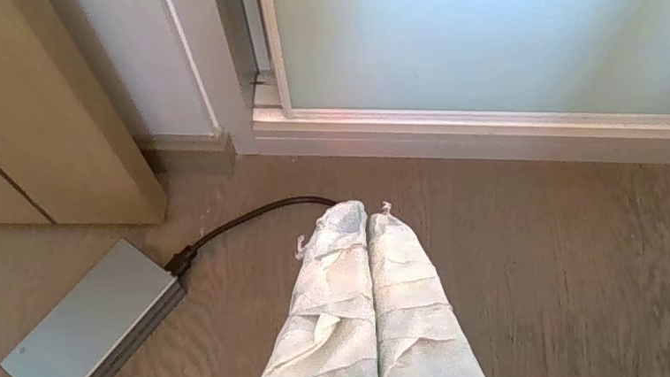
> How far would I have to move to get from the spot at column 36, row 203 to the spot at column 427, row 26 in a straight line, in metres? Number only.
0.545
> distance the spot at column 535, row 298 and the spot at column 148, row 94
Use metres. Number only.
0.564
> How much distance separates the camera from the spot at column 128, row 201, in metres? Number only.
0.740
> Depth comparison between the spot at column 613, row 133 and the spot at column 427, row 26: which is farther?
spot at column 613, row 133
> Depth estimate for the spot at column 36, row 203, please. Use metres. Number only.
0.746
